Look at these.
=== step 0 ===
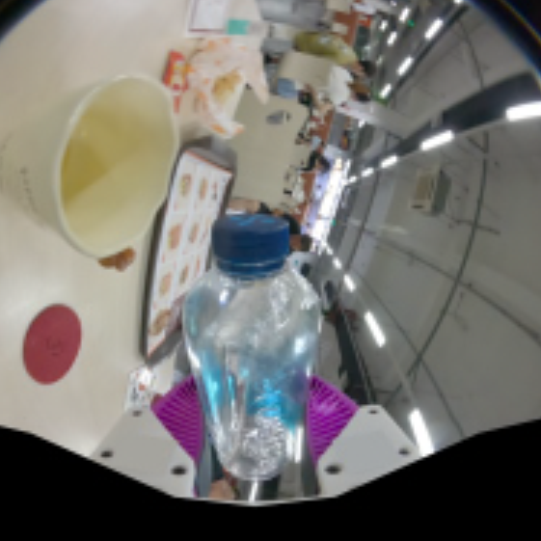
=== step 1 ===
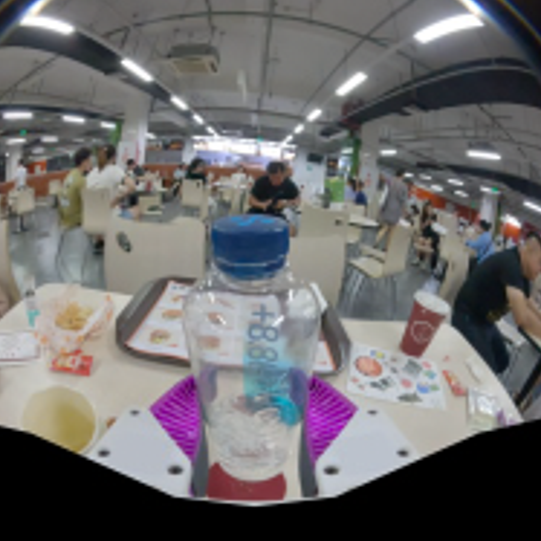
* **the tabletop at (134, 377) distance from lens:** 1.0 ft.
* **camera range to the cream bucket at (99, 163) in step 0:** 0.4 ft.
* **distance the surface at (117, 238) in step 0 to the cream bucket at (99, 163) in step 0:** 0.2 ft.
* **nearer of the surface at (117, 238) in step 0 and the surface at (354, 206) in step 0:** The surface at (117, 238) in step 0.
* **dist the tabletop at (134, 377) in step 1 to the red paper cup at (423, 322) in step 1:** 1.7 ft.
